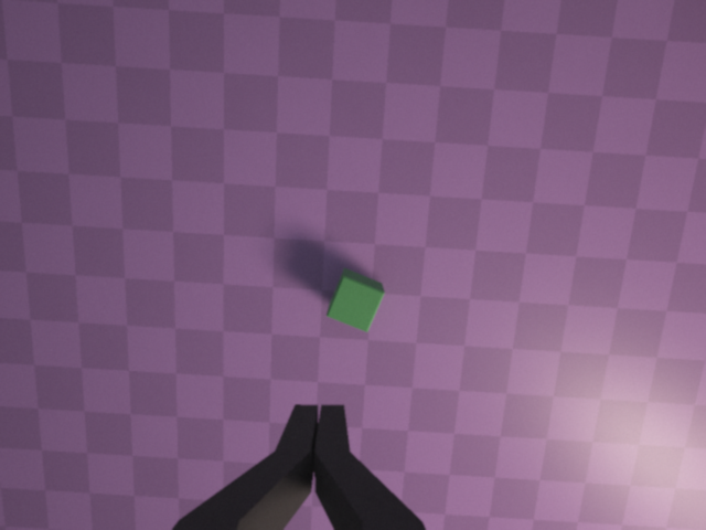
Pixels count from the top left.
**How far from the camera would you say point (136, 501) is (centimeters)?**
36.7cm.

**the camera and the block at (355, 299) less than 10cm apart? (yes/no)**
no

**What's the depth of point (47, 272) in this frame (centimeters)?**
It's about 32.9cm away.

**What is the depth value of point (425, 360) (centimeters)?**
It's about 34.0cm away.

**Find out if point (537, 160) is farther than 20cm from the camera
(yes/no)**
yes

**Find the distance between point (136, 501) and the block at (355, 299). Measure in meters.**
Straight line: 0.295m.

